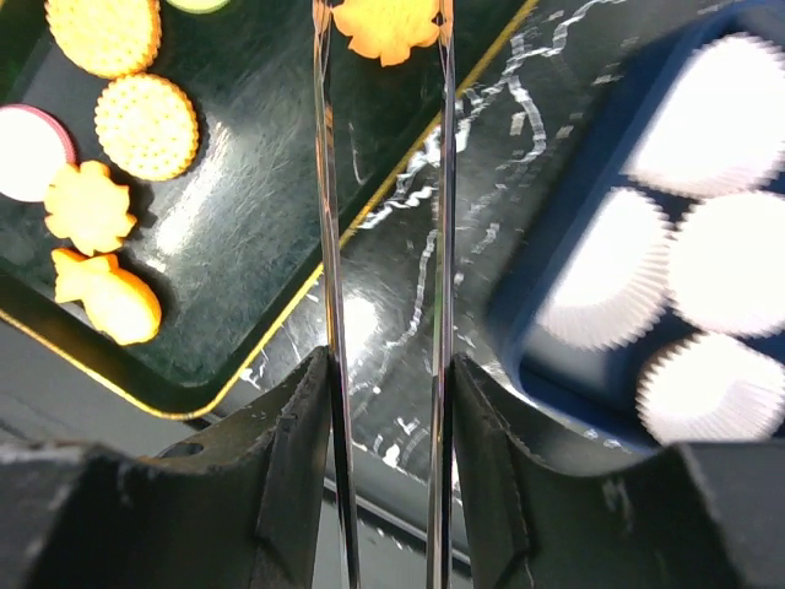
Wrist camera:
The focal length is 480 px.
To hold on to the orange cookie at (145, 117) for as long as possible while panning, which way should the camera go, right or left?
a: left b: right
a: left
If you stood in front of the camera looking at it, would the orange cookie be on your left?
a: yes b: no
b: no
